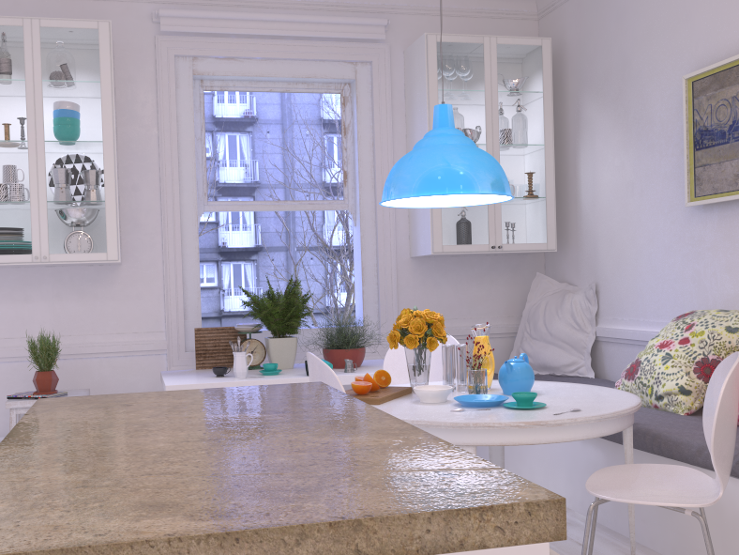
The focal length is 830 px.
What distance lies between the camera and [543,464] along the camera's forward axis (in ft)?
13.5

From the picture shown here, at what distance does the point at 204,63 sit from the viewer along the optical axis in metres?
5.05

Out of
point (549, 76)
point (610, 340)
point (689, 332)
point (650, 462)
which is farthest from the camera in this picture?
point (549, 76)

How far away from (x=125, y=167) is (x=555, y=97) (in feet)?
8.98

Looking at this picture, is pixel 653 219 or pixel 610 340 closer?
pixel 653 219

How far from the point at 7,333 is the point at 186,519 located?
4.28 metres

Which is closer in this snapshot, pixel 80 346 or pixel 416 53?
pixel 80 346

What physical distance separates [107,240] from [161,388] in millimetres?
987

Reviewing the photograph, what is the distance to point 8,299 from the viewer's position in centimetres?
467

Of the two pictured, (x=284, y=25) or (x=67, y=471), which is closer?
(x=67, y=471)

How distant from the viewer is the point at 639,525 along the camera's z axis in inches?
132

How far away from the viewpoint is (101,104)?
446 centimetres

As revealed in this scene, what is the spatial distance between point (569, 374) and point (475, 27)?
231cm

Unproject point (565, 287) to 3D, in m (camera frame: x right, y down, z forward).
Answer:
(1.23, 0.07, 5.30)

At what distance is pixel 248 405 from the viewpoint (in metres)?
1.64

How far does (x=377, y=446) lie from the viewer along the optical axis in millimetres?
1189

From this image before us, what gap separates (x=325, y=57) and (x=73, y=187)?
1.78 m

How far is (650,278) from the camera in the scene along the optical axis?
451cm

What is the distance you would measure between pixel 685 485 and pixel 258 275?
6245mm

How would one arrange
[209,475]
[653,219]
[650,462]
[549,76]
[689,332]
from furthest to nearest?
[549,76], [653,219], [689,332], [650,462], [209,475]

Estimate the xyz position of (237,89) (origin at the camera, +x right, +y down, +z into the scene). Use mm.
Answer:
(-825, -1171, 5201)

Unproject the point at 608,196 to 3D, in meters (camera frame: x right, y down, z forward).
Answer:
(1.37, -0.46, 4.88)

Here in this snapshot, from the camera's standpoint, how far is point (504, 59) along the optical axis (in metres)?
5.12
